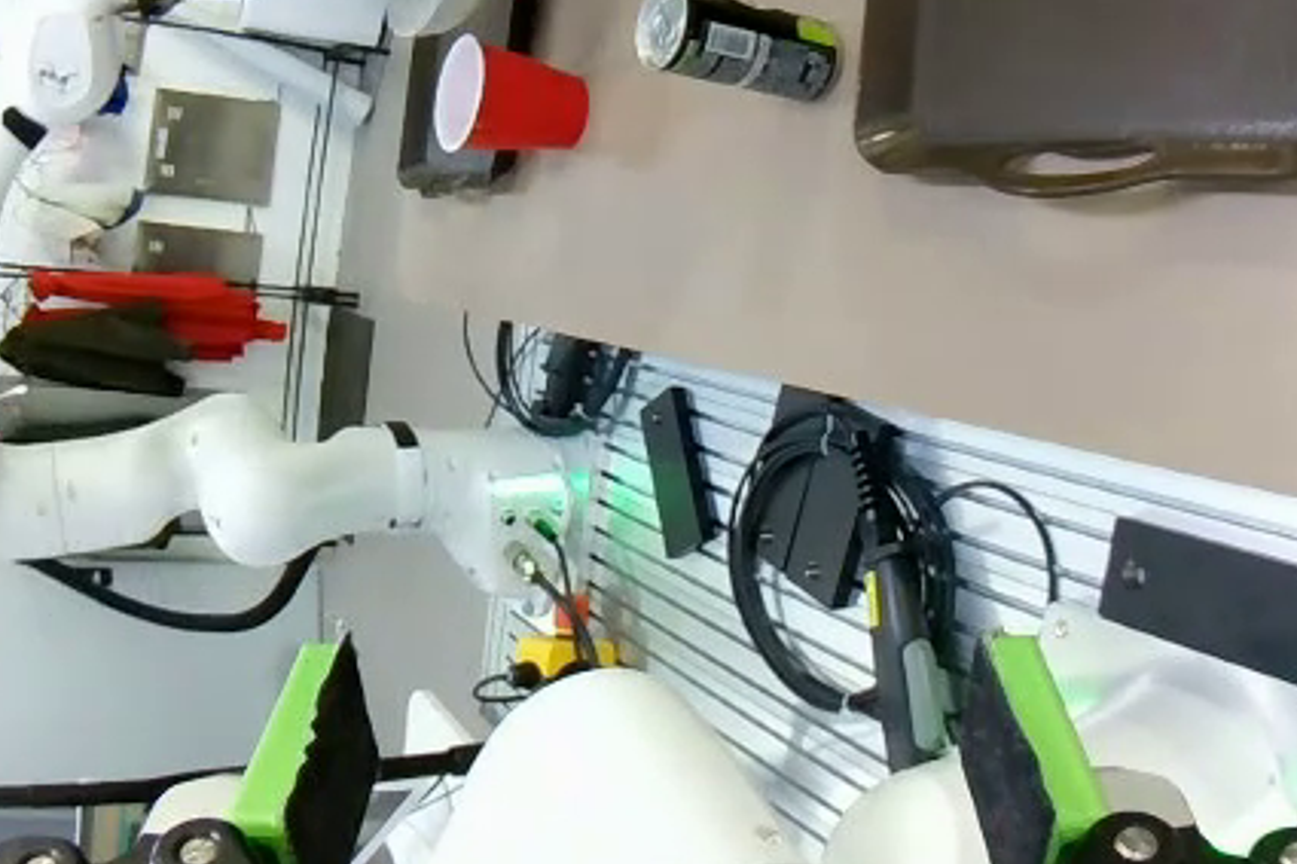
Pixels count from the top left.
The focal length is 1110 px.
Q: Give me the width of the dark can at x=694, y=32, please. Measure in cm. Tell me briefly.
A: The dark can at x=694, y=32: about 4.7 cm.
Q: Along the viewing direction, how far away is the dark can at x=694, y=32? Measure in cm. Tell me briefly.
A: 58.7 cm or so.
